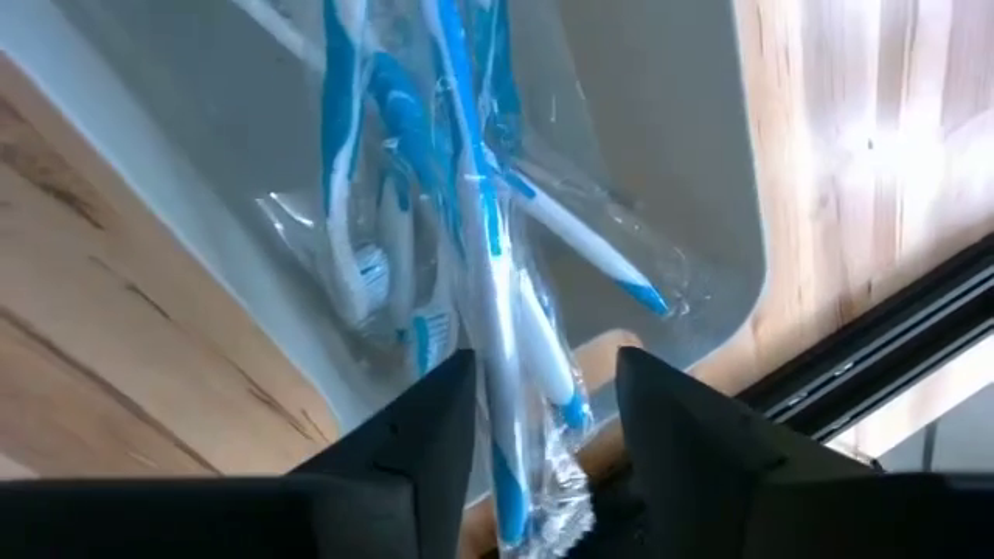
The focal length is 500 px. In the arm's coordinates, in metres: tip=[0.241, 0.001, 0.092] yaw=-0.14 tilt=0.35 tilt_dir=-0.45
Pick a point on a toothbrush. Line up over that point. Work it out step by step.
Toothbrush: pixel (477, 202)
Going straight down, the gripper lands at: (513, 304)
Offset right in the image ≈ -0.009 m
Offset up in the image ≈ 0.028 m
Image right, in the arm's axes = (cos(yaw), sin(yaw)) = (cos(-0.14), sin(-0.14)) = (0.990, -0.140)
Image up, in the arm's axes = (-sin(yaw), cos(yaw)) = (0.140, 0.990)
Move = offset right * image right + offset up * image up = -0.009 * (0.990, -0.140) + 0.028 * (0.140, 0.990) = (-0.005, 0.029) m
Target = tip + move = (0.241, 0.001) + (-0.005, 0.029) = (0.236, 0.030) m
Length of the move = sqrt((-0.005)^2 + 0.029^2) = 0.029 m
Lined up to begin with (within 0.02 m)? 0.029 >= 0.02, so no
